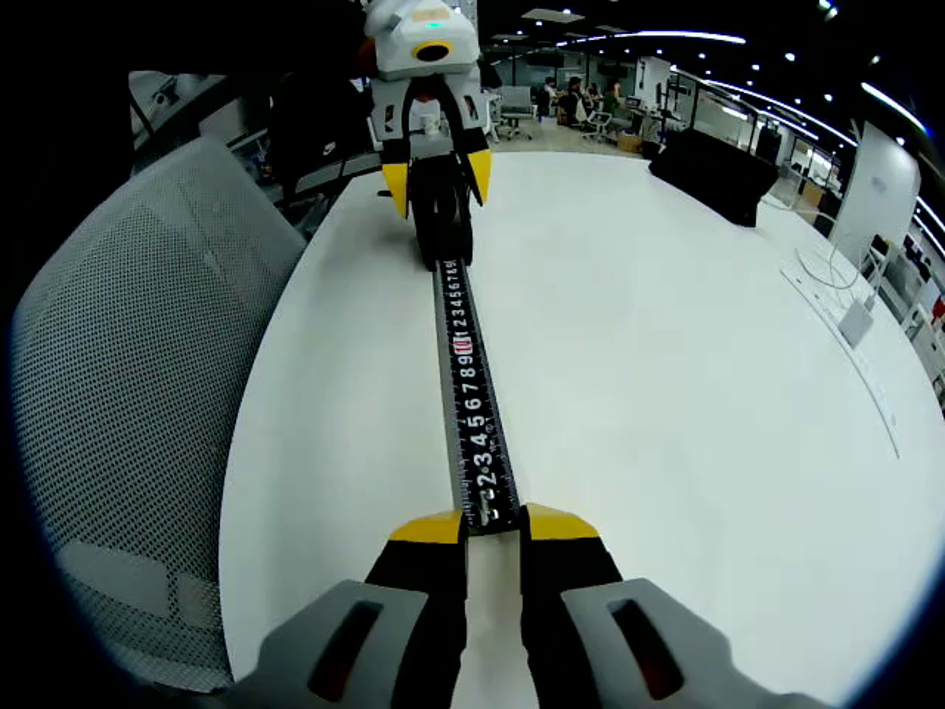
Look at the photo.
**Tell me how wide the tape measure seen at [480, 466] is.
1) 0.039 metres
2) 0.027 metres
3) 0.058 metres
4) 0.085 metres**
2) 0.027 metres

